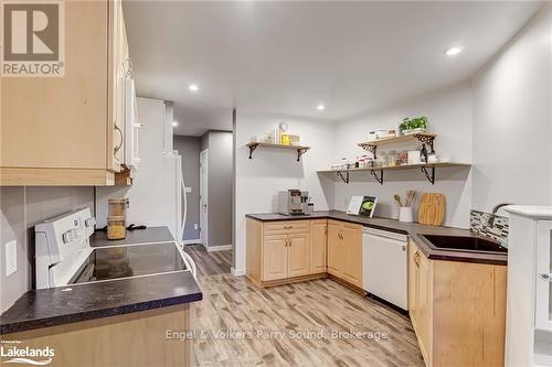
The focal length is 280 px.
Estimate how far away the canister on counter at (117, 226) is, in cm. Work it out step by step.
Edges: (116, 216), (116, 240)
Physical span ≈ 20.0 cm
Span in the image = 240 - 216 = 24 px
Distance from the camera = focal length · physical span / span in the image = 280 · 20.0 / 24 = 233.3 cm
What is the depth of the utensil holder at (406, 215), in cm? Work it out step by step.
Edges: (405, 206), (405, 222)
Physical span ≈ 19.3 cm
Span in the image = 222 - 206 = 16 px
Distance from the camera = focal length · physical span / span in the image = 280 · 19.3 / 16 = 337.8 cm
